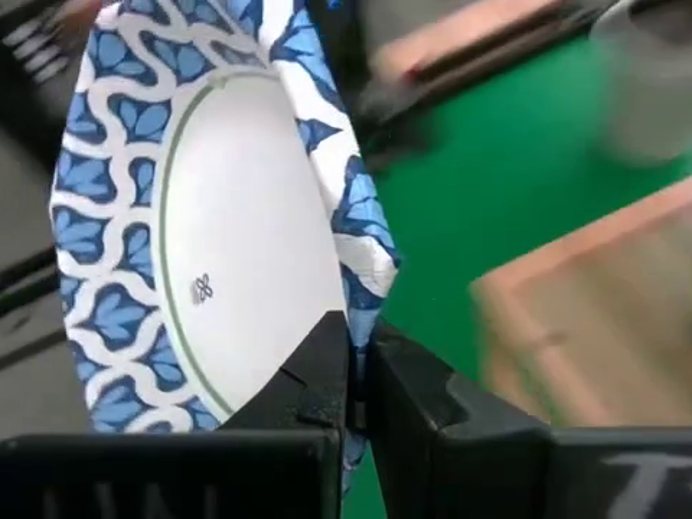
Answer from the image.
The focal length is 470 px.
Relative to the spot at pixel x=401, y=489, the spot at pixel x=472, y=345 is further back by 38.8 centimeters.
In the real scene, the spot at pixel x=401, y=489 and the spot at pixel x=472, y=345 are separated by 40.7 centimeters, point to point.
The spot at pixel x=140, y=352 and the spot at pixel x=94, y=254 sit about 4.1 centimeters from each other.
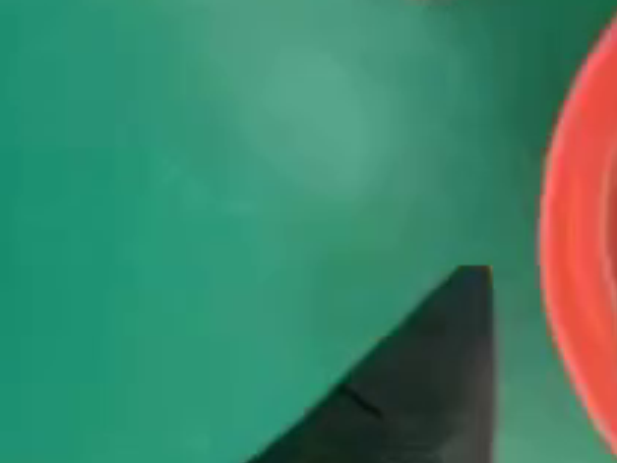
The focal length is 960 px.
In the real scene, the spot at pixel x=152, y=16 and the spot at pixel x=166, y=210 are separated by 4.4 centimeters, point to point.
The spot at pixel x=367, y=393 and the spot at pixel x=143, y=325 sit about 15.9 centimeters from each other.
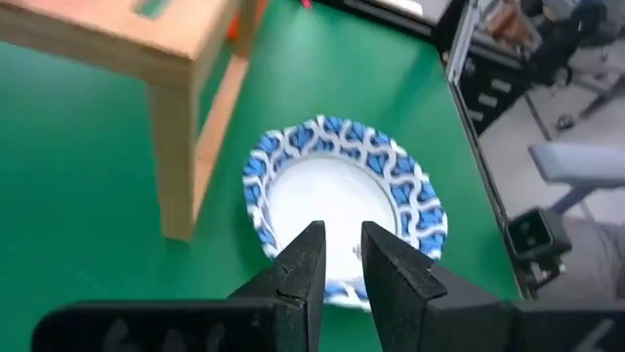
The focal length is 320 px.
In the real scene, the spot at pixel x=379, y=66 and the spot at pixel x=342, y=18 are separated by 13.0 centimeters, point to point.
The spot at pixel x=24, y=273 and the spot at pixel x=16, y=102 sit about 15.8 centimeters from each other.
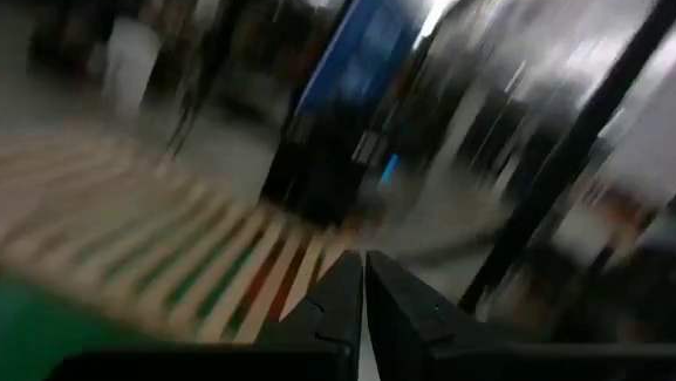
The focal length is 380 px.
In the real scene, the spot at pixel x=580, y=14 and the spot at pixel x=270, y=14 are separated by 224.3 centimeters, point to point.
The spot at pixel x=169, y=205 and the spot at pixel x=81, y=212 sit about 8.8 centimeters from each other.
